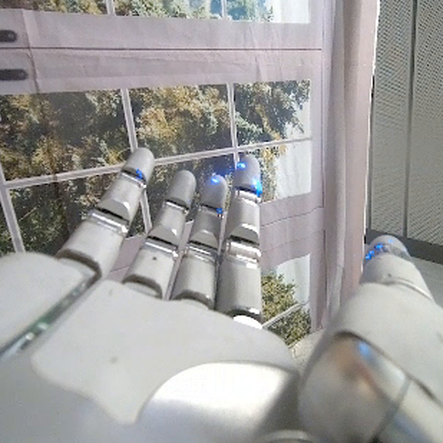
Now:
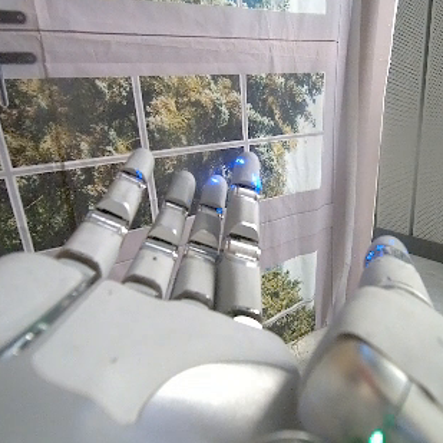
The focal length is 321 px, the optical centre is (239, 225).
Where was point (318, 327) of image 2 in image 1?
[314, 330]
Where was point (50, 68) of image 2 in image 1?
[41, 83]
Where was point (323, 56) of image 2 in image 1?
[308, 64]
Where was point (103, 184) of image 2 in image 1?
[96, 194]
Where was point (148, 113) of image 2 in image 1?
[138, 124]
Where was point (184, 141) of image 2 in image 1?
[174, 150]
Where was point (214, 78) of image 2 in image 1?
[202, 88]
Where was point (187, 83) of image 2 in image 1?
[175, 94]
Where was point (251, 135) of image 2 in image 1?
[240, 142]
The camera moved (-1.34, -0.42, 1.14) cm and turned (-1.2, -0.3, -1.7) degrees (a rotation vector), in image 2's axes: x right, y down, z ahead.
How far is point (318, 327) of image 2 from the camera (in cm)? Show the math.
In image 1: (314, 330)
Lens distortion: small, but non-square pixels can throw off triangulation
Estimated depth ≈ 86.9 cm
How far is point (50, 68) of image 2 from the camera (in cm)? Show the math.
In image 1: (41, 83)
Lens distortion: small, but non-square pixels can throw off triangulation
Estimated depth ≈ 45.1 cm
